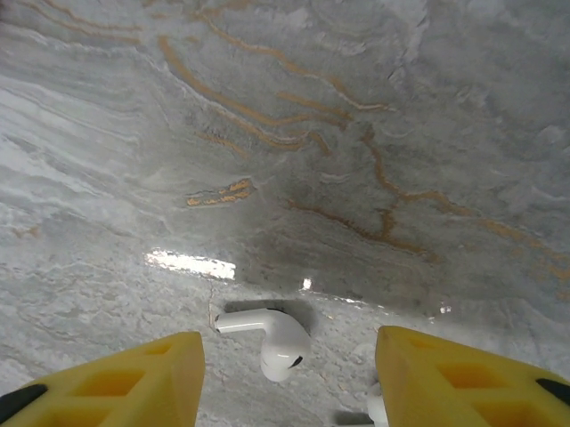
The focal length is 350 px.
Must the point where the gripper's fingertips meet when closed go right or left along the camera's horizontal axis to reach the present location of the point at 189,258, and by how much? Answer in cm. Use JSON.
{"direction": "left", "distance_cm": 3.5}

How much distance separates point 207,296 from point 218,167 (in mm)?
46

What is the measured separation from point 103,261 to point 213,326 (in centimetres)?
4.7

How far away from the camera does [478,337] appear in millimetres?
107

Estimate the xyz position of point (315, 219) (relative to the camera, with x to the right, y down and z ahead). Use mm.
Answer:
(9, 2, 108)

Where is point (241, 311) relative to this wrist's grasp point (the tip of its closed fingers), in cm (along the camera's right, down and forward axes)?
(-1.7, -0.1, 2.8)

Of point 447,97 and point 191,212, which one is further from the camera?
point 191,212

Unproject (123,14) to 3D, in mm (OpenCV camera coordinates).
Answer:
(-49, -59, 103)

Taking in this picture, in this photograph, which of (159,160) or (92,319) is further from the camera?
(92,319)

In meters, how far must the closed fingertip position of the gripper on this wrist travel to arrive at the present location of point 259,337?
0.032

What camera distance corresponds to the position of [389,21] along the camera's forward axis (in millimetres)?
90

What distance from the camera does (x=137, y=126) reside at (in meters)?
0.111

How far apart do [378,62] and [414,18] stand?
1.4cm

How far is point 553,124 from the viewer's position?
0.290ft

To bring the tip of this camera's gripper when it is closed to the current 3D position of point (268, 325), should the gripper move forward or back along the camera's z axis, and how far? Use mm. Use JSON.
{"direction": "forward", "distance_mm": 24}

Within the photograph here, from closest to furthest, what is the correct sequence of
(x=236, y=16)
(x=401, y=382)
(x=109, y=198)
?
(x=401, y=382)
(x=236, y=16)
(x=109, y=198)

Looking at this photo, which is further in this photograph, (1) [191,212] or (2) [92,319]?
(2) [92,319]

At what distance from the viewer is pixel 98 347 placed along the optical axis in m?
0.139

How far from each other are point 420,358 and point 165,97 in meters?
0.100

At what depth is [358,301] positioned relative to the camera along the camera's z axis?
112mm

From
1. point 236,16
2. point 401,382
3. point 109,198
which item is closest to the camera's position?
point 401,382

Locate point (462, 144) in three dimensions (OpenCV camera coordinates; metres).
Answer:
(0.048, -0.019, 0.094)

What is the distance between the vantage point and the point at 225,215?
4.45 inches

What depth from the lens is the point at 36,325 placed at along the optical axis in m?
0.142

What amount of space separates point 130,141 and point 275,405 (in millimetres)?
107

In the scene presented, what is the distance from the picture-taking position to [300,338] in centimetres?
11.3

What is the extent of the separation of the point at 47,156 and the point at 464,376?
141 mm
